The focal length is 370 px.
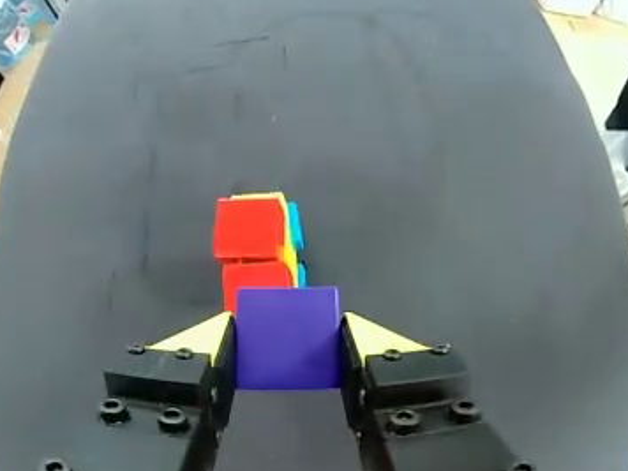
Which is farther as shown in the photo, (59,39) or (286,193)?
(59,39)

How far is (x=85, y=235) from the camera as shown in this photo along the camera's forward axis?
29.9 centimetres

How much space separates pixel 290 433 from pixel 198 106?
0.301m

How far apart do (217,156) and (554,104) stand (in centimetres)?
35.4

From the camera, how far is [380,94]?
0.328 metres

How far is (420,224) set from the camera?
295 millimetres

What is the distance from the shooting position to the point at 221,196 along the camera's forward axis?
0.306m

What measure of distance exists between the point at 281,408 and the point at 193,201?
0.184 meters

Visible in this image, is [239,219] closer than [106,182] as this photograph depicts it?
Yes

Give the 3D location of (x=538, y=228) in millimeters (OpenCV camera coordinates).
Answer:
(201, 1, 289)

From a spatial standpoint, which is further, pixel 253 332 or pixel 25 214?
pixel 25 214

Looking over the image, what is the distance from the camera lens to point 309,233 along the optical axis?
0.296 metres

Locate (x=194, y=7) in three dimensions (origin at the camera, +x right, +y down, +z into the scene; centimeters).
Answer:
(-14.4, -27.4, 37.3)

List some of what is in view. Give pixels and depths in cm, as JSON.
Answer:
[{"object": "purple cube", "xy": [288, 332], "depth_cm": 10.1}]

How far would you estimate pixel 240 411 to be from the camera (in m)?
0.259

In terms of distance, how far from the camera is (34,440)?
24.3cm

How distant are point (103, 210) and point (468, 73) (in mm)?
387

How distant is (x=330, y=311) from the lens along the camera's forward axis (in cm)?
10.3
